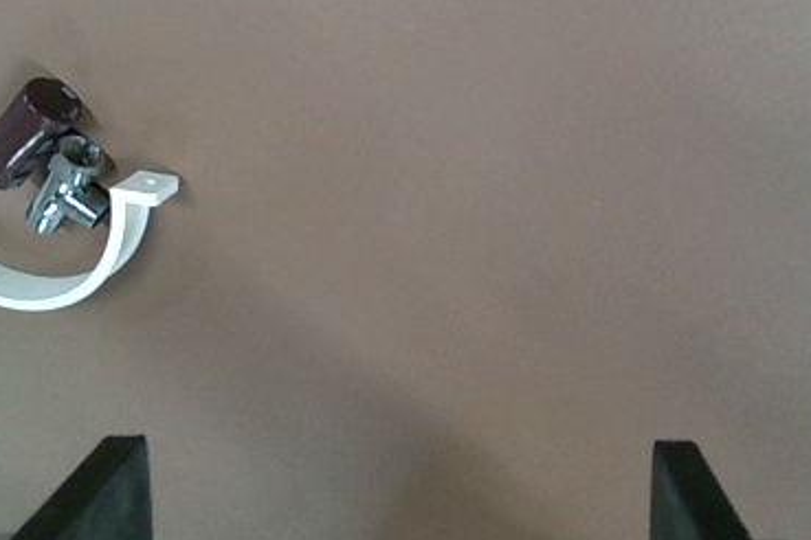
maroon cylinder visible = yep
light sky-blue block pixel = no light sky-blue block in this image
